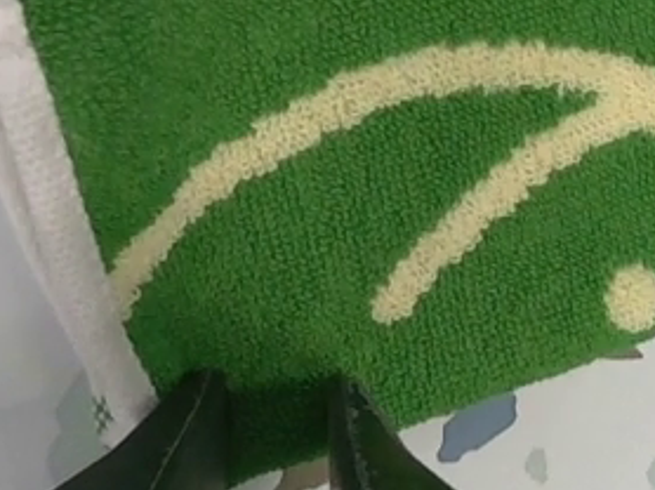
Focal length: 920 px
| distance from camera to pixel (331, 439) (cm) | 14.5 |
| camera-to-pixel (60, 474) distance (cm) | 15.2 |
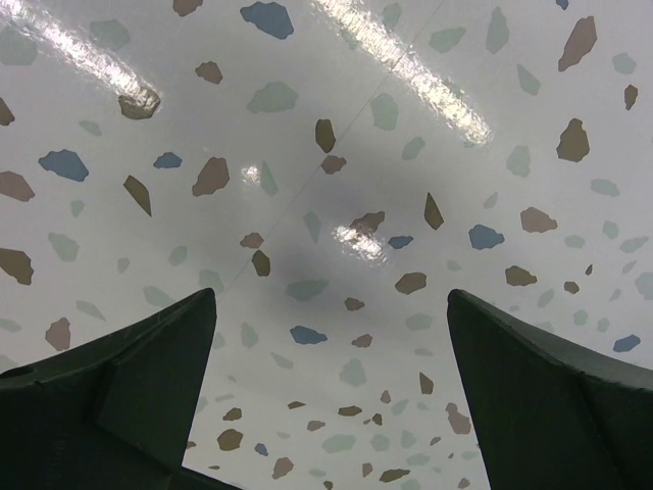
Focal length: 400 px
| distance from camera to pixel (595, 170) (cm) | 18.6 |
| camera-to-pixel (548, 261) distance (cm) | 20.5 |
